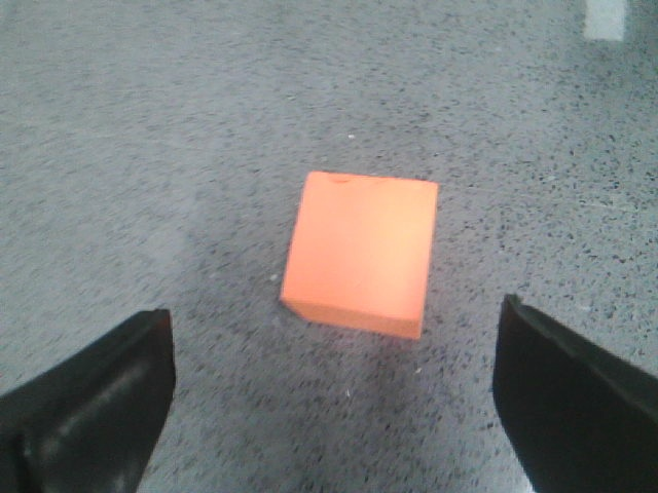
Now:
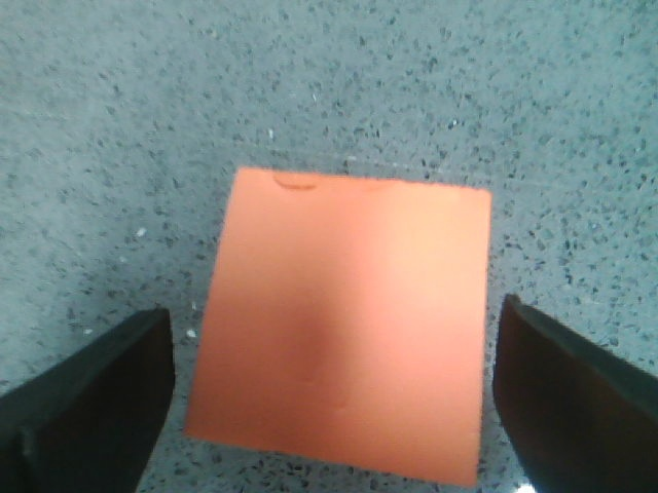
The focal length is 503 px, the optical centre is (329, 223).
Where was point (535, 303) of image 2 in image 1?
[480, 261]
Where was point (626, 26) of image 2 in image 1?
[550, 93]
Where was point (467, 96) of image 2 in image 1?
[447, 136]
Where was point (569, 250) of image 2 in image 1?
[503, 230]
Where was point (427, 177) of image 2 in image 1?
hidden
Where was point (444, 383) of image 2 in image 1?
[406, 275]
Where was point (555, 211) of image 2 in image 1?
[497, 206]
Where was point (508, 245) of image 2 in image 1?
[466, 227]
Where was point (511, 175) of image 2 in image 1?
[471, 185]
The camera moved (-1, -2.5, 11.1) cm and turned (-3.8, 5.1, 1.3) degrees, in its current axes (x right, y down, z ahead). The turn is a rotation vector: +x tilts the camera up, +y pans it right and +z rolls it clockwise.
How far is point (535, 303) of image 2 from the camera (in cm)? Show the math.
Same point in image 1: (480, 261)
Lens distortion: small
With the camera's turn undone = (480, 261) rotated by (3.8, -5.1, -1.3) degrees = (432, 224)
Shift in x = 432 - 535 = -103 px
Pixels from centre = 432 - 329 = 103 px
Depth = (focal length * move right - pixels from centre * move ahead) / shift = (503 * (-1) - 103 * 11.1) / (-103) = (-503 - 1143.3) / (-103) = -1646.3 / (-103) = 16.0 cm
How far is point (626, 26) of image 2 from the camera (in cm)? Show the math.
Same point in image 1: (550, 93)
Lens distortion: small
With the camera's turn undone = (550, 93) rotated by (3.8, -5.1, -1.3) degrees = (499, 57)
Shift in x = 499 - 626 = -127 px
Pixels from centre = 499 - 329 = 170 px
Depth = (focal length * move right - pixels from centre * move ahead) / shift = (503 * (-1) - 170 * 11.1) / (-127) = (-503 - 1887) / (-127) = -2390 / (-127) = 18.8 cm
